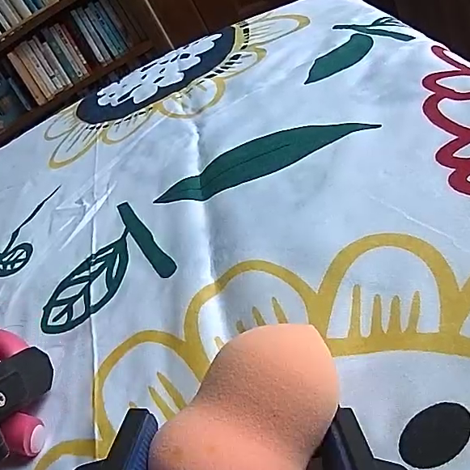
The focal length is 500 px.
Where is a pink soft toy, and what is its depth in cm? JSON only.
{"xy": [229, 461], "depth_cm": 9.3}
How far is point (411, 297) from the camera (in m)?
0.15
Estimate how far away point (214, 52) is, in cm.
37.6
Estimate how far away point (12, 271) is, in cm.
27.2
